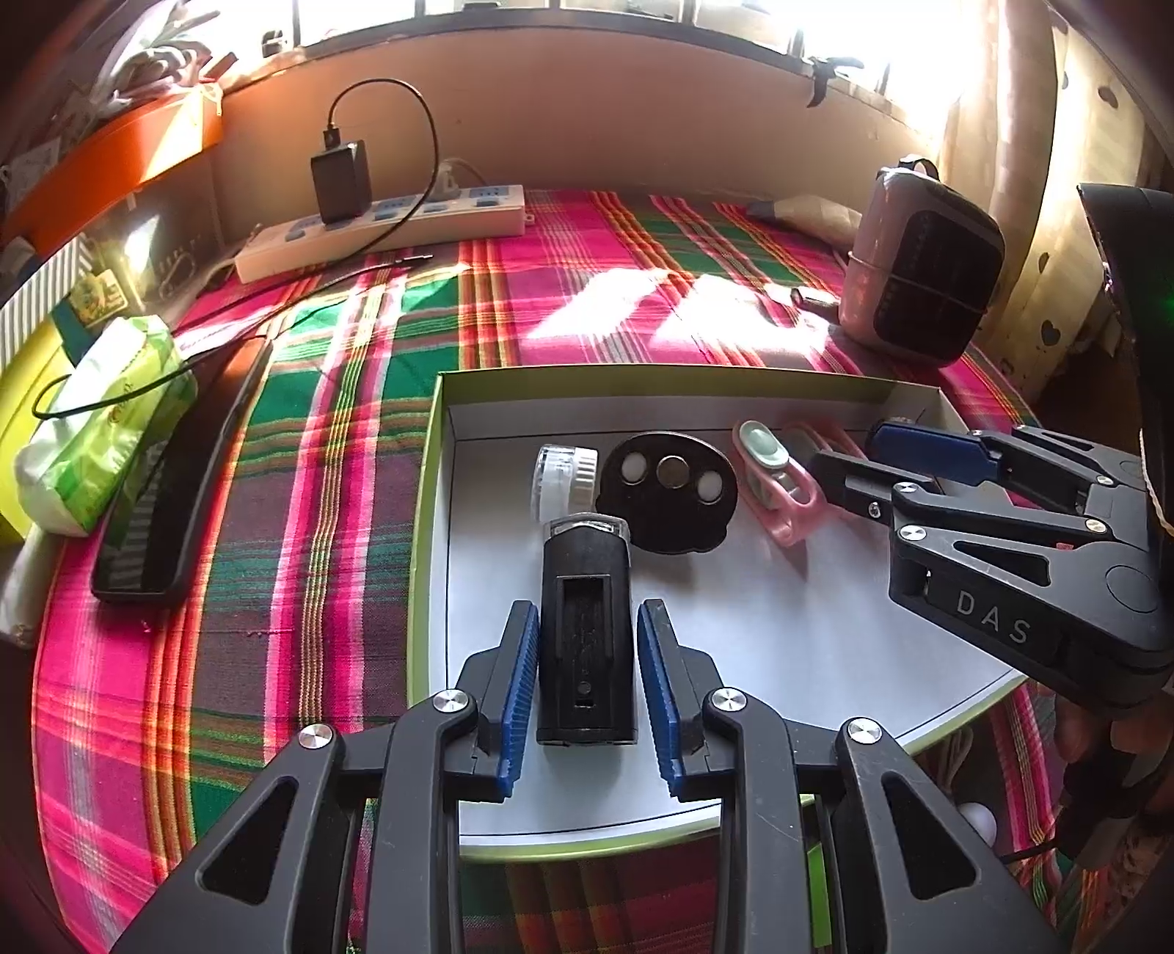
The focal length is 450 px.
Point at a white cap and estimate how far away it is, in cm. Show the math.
Pixel: (564, 472)
Edges: (561, 516), (567, 447)
Span in the image = sqrt((567 - 561)^2 + (516 - 447)^2) = 69 px
Actual span: about 2.2 cm
Distance = focal length * actual span / span in the image = 450 * 2.2 / 69 = 14.3 cm
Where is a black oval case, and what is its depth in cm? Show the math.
Pixel: (666, 514)
Edges: (655, 552), (679, 434)
Span in the image = sqrt((679 - 655)^2 + (552 - 434)^2) = 120 px
Actual span: about 4.1 cm
Distance = focal length * actual span / span in the image = 450 * 4.1 / 120 = 15.4 cm
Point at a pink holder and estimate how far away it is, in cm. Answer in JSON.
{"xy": [776, 485], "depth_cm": 15.0}
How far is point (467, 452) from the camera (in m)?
0.173
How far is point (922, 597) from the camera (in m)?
0.080
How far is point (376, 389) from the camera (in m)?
0.194
